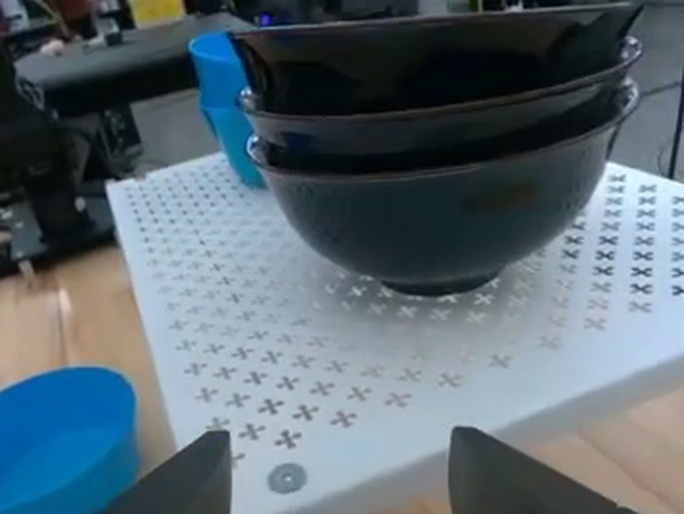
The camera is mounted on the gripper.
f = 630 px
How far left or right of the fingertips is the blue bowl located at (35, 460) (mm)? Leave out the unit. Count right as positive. -172
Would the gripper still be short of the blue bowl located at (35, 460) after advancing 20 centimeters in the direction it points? yes
